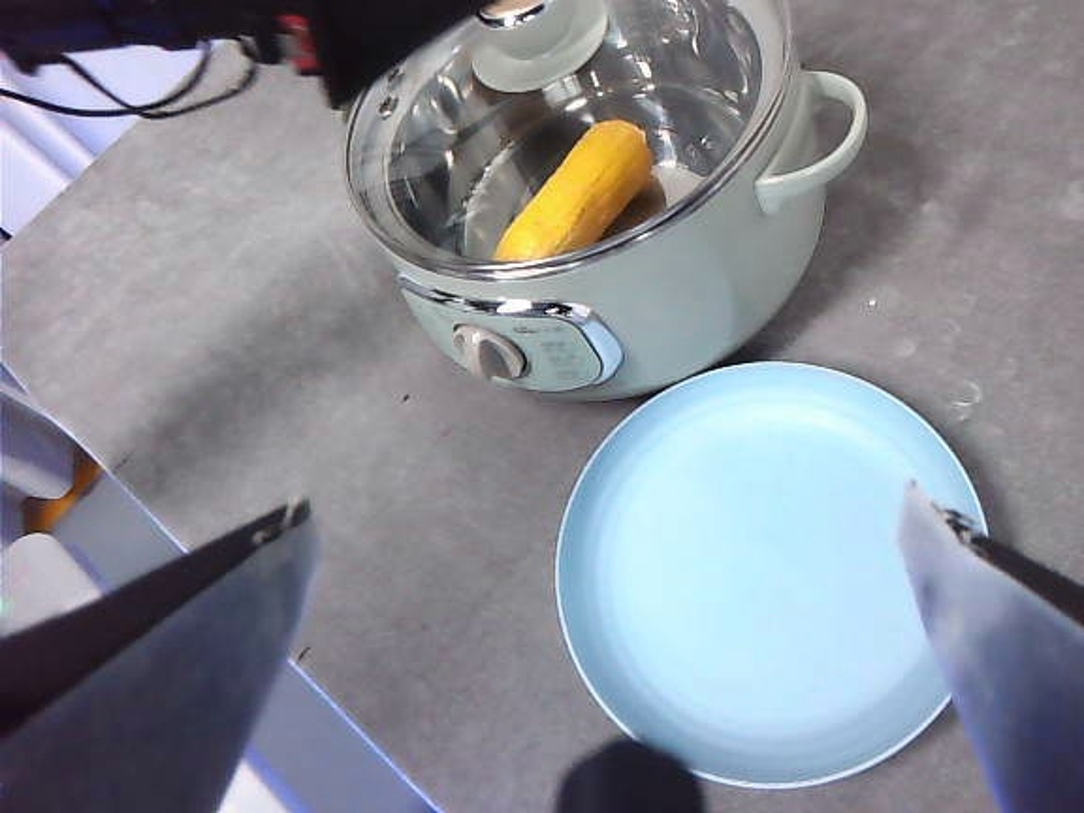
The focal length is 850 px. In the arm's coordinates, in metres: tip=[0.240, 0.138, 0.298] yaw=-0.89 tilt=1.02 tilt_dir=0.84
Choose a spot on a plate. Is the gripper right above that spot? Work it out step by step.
Plate: at (763, 559)
Going straight down, the gripper lands at: (779, 809)
Offset right in the image ≈ 0.004 m
Offset up in the image ≈ 0.106 m
Image right, in the arm's axes = (cos(yaw), sin(yaw)) = (cos(-0.89), sin(-0.89)) = (0.629, -0.777)
Image up, in the arm's axes = (-sin(yaw), cos(yaw)) = (0.777, 0.629)
Move = offset right · image right + offset up · image up = 0.004 · (0.629, -0.777) + 0.106 · (0.777, 0.629) = (0.085, 0.064) m
Target = tip + move = (0.240, 0.138) + (0.085, 0.064) = (0.325, 0.202) m
Distance to move = √(0.085² + 0.064²) = 0.106 m
Lined up (within 0.02 m)? 0.106 ≥ 0.02, so no
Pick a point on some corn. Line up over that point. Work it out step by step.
Corn: at (574, 191)
Going straight down, the gripper lands at: (779, 809)
Offset right in the image ≈ -0.071 m
Offset up in the image ≈ 0.289 m
Image right, in the arm's axes = (cos(yaw), sin(yaw)) = (cos(-0.89), sin(-0.89)) = (0.629, -0.777)
Image up, in the arm's axes = (-sin(yaw), cos(yaw)) = (0.777, 0.629)
Move = offset right · image right + offset up · image up = -0.071 · (0.629, -0.777) + 0.289 · (0.777, 0.629) = (0.180, 0.237) m
Target = tip + move = (0.240, 0.138) + (0.180, 0.237) = (0.420, 0.375) m
Distance to move = √(0.180² + 0.237²) = 0.298 m
Lined up already (within 0.02 m)? 0.298 ≥ 0.02, so no
